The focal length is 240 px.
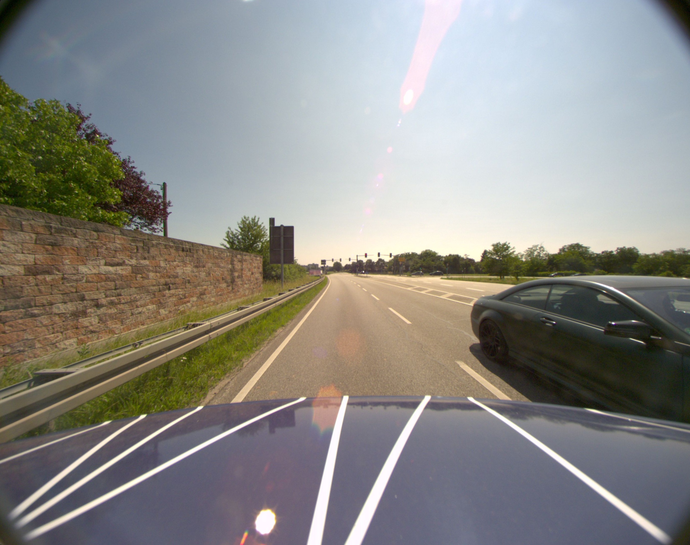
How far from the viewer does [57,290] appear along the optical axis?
12.5 feet

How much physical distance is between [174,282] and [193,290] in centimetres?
93

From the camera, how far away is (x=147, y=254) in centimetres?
566

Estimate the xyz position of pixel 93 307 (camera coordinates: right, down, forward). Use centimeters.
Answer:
(-459, 58, 440)

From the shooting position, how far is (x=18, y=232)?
3.36m

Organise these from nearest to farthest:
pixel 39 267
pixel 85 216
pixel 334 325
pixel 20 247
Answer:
pixel 20 247 < pixel 39 267 < pixel 85 216 < pixel 334 325

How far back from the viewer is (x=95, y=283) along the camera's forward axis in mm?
4426

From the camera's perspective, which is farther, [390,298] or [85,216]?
[390,298]

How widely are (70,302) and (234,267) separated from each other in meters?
6.51

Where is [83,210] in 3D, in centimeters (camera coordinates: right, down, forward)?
(-496, -122, 458)

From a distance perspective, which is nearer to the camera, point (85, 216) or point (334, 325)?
point (85, 216)

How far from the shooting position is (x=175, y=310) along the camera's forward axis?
6.66m

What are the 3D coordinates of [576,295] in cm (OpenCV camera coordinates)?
(335, 29, 353)

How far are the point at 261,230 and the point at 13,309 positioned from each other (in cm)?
2238

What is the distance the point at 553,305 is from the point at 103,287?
814 cm

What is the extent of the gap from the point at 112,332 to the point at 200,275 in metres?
3.24

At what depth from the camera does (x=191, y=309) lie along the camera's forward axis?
24.2 ft

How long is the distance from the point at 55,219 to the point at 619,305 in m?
9.37

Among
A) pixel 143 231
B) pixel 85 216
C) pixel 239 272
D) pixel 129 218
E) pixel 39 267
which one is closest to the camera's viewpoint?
pixel 39 267

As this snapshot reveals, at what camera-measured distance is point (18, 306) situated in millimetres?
3367

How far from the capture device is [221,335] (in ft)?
14.7

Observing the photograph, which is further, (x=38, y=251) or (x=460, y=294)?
(x=460, y=294)

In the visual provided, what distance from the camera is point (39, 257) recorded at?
3.63 meters
